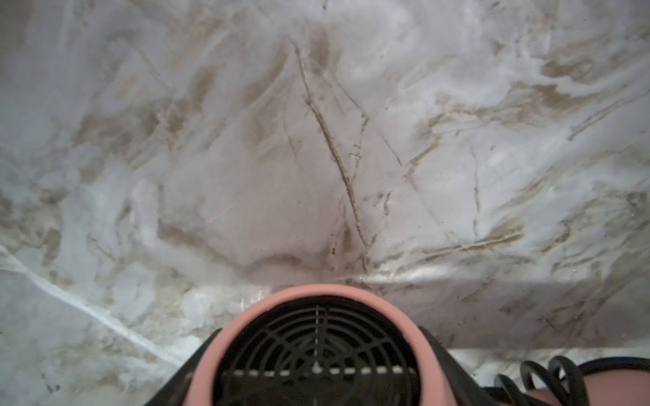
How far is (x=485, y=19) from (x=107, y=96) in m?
0.16

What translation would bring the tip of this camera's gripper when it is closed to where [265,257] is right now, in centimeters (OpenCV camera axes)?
(-2.8, -2.8, 2.0)

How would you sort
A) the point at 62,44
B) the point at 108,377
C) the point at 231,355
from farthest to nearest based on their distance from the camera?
the point at 108,377 → the point at 62,44 → the point at 231,355

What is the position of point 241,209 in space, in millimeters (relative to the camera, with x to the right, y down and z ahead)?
(-38, -1, 109)

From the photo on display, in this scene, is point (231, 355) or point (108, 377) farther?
point (108, 377)

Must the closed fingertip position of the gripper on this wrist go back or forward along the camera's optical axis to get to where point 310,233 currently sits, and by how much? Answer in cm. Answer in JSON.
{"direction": "forward", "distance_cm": 1.8}

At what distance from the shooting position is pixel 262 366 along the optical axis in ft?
0.23

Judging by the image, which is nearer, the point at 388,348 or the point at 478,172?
the point at 388,348

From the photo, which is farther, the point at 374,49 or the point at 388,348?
the point at 374,49

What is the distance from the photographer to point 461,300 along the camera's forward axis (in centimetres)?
12.7

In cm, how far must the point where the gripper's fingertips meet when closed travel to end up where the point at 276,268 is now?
3.9

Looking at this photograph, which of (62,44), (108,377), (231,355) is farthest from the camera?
(108,377)

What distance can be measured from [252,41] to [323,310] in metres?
0.10

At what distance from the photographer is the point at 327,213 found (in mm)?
112

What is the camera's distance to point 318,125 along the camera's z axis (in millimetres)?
102

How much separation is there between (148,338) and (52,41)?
0.13 m

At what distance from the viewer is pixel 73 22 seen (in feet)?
0.29

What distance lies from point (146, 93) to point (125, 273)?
0.08 meters

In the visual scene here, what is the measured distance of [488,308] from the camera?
12.9cm

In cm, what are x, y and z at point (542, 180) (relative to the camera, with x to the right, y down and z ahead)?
(11.0, -1.4, 11.3)

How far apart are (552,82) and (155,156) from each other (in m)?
0.18

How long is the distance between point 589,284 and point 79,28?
10.64 inches

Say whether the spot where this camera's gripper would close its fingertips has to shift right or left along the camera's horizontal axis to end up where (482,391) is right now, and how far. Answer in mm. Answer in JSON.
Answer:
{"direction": "right", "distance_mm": 40}

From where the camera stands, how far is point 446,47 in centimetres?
9.7

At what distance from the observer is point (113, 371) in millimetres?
126

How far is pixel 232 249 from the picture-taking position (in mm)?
113

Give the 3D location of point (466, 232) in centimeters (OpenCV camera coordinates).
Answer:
(7.5, 1.0, 11.7)
